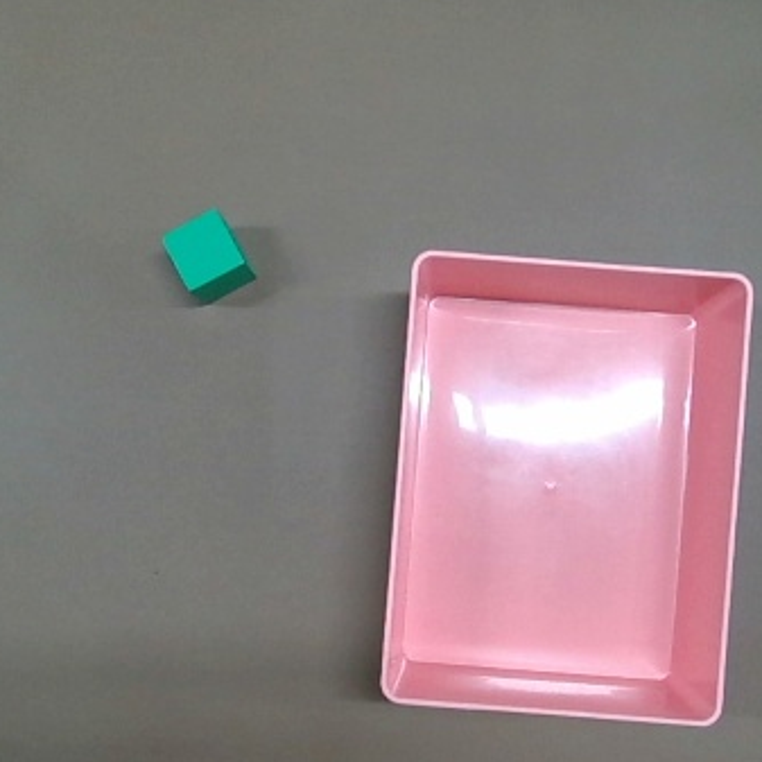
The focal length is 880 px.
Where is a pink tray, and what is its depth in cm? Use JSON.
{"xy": [401, 505], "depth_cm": 63.9}
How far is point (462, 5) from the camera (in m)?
0.717
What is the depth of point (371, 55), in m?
0.719
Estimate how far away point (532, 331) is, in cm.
71.6
